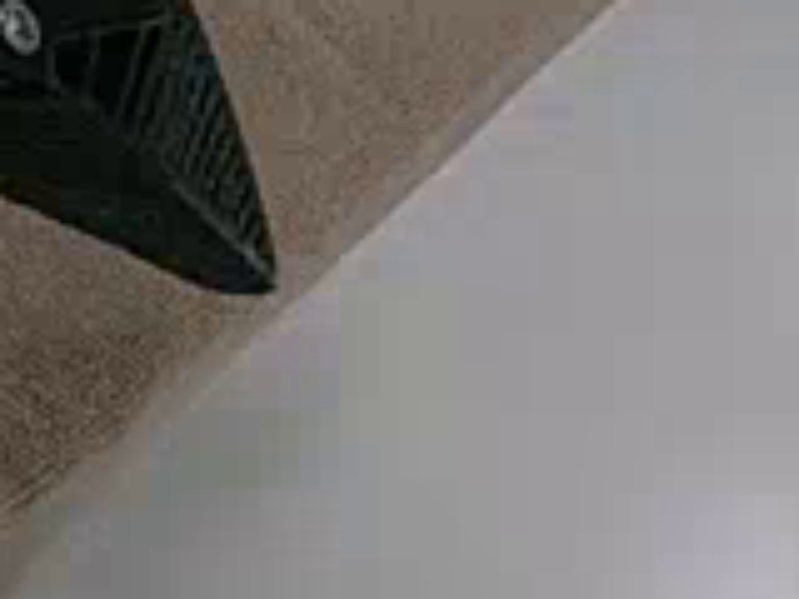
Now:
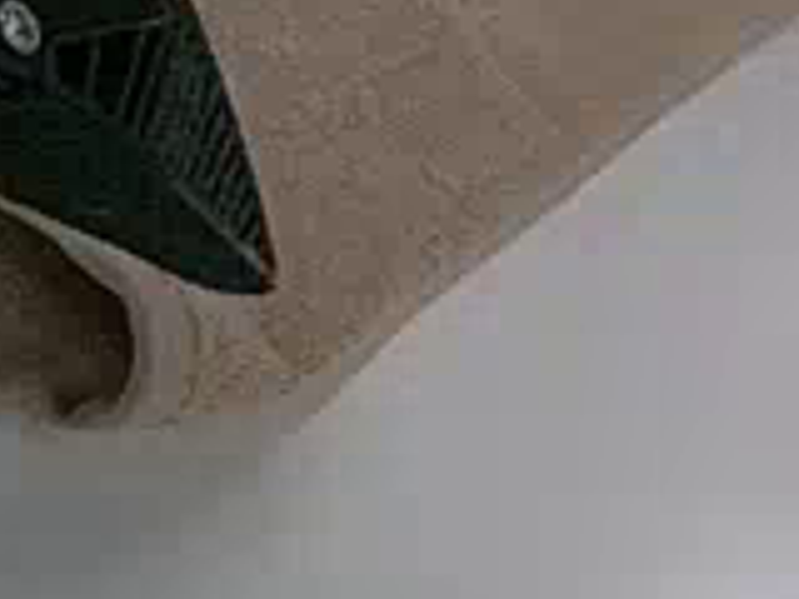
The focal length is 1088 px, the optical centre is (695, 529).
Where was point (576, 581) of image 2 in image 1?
[601, 452]
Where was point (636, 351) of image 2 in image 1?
[658, 231]
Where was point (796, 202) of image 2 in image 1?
out of view
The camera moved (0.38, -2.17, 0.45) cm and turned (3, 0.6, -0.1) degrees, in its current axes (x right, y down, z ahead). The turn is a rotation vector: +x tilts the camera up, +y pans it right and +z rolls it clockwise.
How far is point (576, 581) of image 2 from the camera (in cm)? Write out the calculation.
Match in image 1: (601, 452)
Lens distortion: small
Without the rotation = (601, 452) rotated by (-3, -0.6, 0.1) degrees = (590, 509)
Shift in y = 509 − 581 = -72 px
Pixels from centre = 509 − 529 = -20 px
Depth = (focal length × move down − pixels from centre × move ahead) / shift = (1088 × (-2.17) − (-20) × 0.45) / (-72) = (-2360.96 − (-9)) / (-72) = -2351.96 / (-72) = 32.7 cm
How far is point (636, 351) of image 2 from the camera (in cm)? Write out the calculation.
Match in image 1: (658, 231)
Lens distortion: small
Without the rotation = (658, 231) rotated by (-3, -0.6, 0.1) degrees = (648, 291)
Shift in y = 291 − 351 = -60 px
Pixels from centre = 291 − 529 = -238 px
Depth = (focal length × move down − pixels from centre × move ahead) / shift = (1088 × (-2.17) − (-238) × 0.45) / (-60) = (-2360.96 − (-107.1)) / (-60) = -2253.86 / (-60) = 37.6 cm
